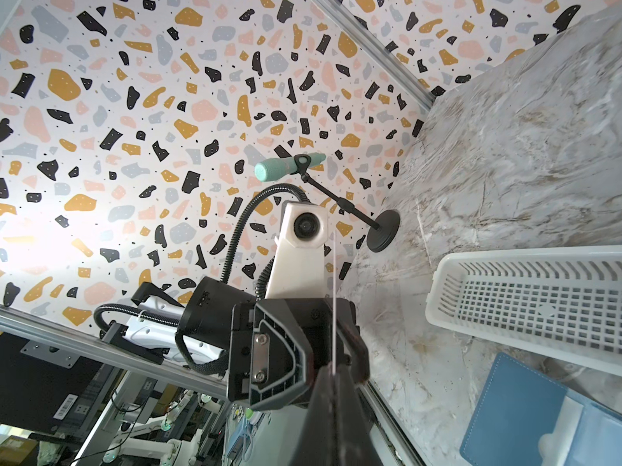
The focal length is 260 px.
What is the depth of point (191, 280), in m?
0.704
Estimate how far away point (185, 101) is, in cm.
66.8
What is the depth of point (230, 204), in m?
0.716
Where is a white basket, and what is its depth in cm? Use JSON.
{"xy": [563, 303], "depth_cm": 29.1}
